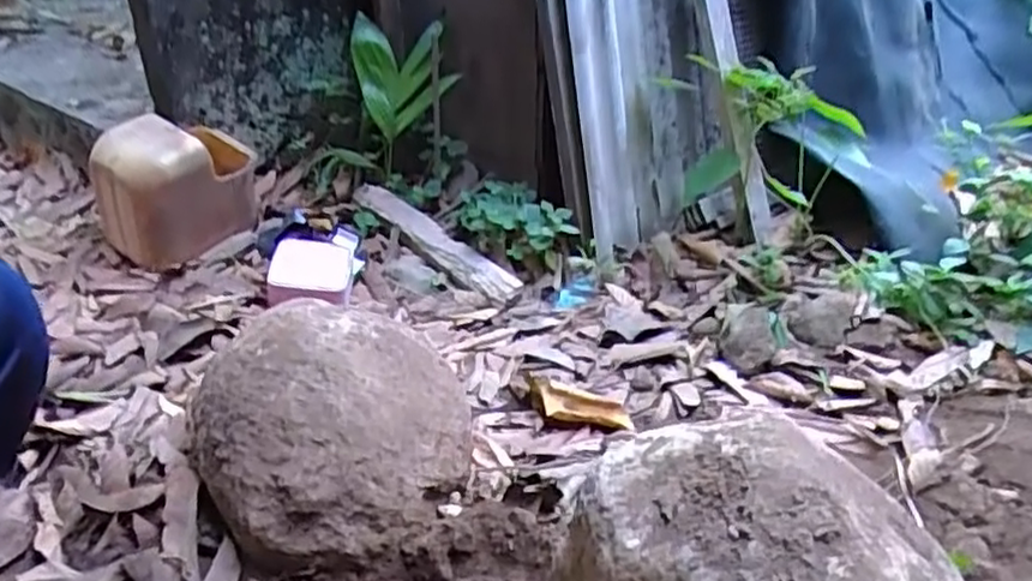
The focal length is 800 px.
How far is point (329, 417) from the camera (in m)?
0.673
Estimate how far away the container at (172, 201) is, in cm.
125.0
